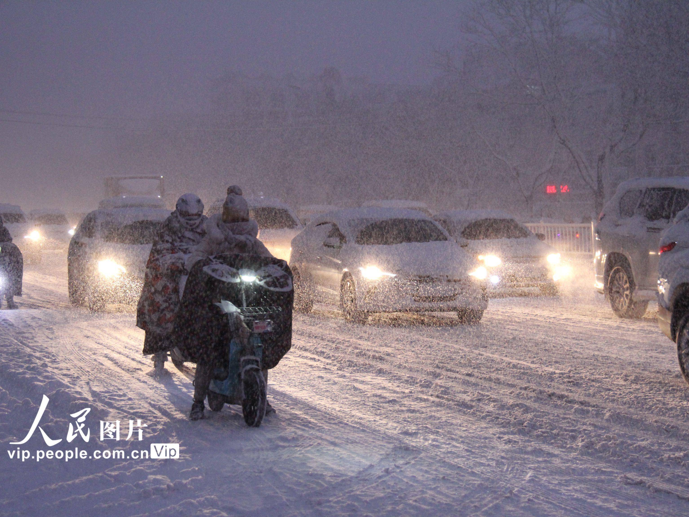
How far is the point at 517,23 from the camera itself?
3065 centimetres

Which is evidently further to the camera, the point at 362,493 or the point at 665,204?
the point at 665,204

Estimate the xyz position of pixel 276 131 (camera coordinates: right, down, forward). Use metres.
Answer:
(-5.50, -10.31, 63.45)

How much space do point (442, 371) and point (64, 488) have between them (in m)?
4.24

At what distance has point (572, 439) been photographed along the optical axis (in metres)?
5.40

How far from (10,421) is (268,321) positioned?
80.2 inches

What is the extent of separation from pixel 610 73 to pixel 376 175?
1098 inches

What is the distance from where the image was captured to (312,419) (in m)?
5.94

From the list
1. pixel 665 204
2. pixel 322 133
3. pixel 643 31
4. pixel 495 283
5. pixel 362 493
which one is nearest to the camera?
pixel 362 493

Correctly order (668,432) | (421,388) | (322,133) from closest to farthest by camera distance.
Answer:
(668,432)
(421,388)
(322,133)

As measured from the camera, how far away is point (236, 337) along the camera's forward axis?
5544 mm

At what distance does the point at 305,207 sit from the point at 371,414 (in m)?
38.7

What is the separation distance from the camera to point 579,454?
5.07 metres

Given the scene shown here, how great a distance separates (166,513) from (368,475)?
1214 millimetres

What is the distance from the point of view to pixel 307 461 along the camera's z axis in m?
4.88

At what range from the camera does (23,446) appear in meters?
5.17

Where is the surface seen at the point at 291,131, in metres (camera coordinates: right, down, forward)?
(-4.24, -10.19, 62.67)

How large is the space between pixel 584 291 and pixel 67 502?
551 inches

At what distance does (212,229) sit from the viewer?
6117mm

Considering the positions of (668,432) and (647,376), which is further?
(647,376)

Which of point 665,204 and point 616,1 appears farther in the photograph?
point 616,1

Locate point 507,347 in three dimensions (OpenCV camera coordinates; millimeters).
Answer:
(1957, 1060, 9360)

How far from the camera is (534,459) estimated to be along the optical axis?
493cm
